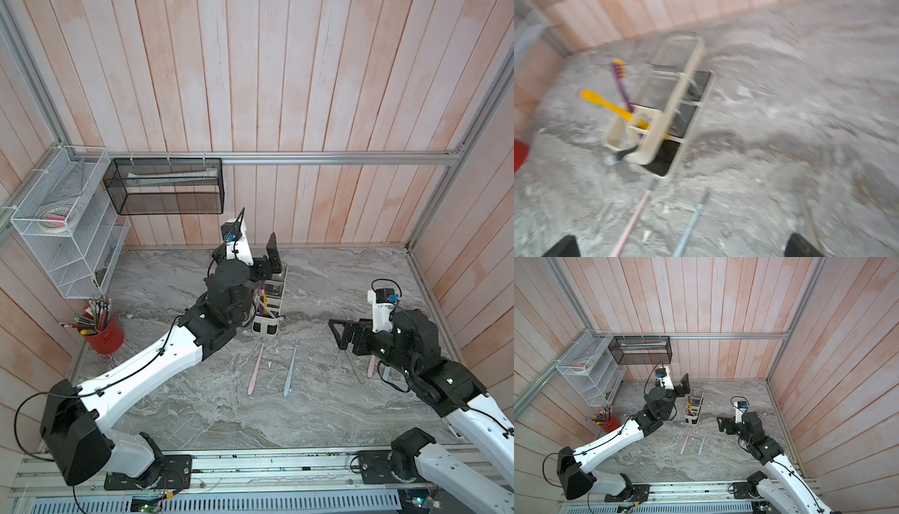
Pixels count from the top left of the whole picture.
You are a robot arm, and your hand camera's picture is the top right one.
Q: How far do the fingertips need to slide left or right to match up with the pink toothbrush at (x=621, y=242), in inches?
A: 4.3 to the left
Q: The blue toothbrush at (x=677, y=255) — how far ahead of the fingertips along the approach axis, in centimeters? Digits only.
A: 14.8
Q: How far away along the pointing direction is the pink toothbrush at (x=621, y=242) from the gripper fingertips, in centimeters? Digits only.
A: 18.9
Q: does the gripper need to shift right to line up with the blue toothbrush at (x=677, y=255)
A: No.
